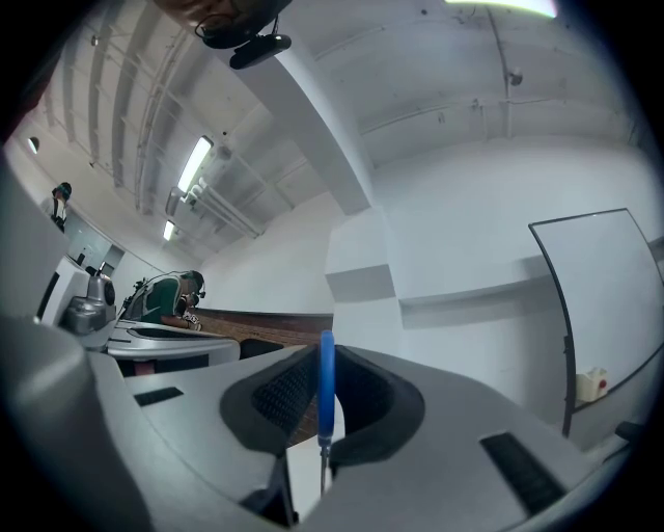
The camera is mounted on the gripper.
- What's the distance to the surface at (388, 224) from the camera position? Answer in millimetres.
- Approx. 1099 millimetres.
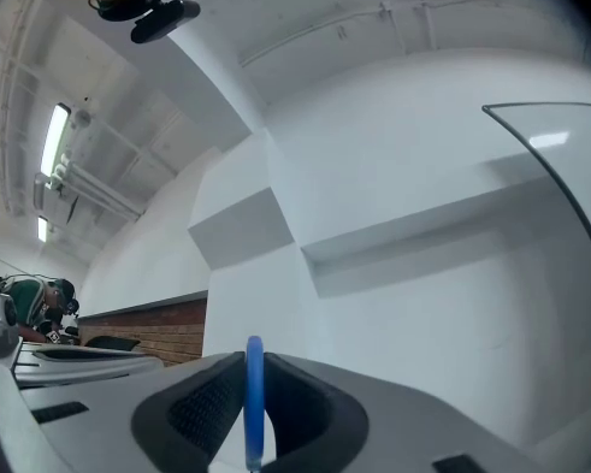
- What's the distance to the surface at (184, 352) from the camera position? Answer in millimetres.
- Approx. 763 millimetres.
